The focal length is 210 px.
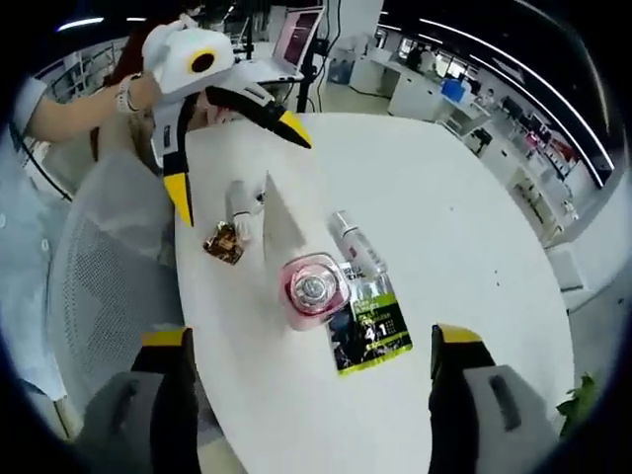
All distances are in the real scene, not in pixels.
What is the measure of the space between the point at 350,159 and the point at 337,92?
302.3cm

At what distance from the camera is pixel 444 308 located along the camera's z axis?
11.38 inches

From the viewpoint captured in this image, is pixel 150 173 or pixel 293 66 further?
pixel 293 66

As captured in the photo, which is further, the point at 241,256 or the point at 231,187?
the point at 231,187

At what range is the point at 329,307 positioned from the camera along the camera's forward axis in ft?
0.37

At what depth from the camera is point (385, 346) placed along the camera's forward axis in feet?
0.81

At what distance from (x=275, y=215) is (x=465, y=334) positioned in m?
0.13

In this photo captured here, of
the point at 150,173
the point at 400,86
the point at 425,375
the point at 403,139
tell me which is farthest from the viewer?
the point at 400,86

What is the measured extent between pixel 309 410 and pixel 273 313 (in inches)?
5.50

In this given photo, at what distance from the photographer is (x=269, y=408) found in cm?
18.6

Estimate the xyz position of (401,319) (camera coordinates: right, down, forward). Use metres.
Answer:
(0.129, 0.121, 0.270)

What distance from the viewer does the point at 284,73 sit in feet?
1.55

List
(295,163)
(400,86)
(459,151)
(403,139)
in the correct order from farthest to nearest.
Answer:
1. (400,86)
2. (459,151)
3. (403,139)
4. (295,163)

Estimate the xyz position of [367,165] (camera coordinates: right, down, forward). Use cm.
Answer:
(12.9, -17.1, 46.5)

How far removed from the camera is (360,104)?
2.48 metres

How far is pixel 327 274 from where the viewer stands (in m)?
0.12

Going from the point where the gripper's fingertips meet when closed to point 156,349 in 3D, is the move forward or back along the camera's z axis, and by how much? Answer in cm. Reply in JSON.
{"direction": "back", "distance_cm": 6.6}

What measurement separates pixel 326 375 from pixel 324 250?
7.26 inches

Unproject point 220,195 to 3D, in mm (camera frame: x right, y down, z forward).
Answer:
(-172, -78, 354)

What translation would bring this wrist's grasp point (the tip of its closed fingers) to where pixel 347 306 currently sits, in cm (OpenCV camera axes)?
(3.4, 3.9, 14.4)

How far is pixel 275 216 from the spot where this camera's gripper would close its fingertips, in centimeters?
7.8

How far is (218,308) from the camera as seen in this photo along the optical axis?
9.75 inches

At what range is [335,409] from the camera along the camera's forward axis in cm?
19.4

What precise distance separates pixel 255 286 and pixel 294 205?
0.521ft

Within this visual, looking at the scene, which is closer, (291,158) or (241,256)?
(241,256)

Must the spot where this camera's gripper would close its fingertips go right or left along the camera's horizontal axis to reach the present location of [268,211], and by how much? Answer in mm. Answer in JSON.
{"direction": "left", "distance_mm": 44}

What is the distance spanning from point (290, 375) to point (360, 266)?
18.3 cm
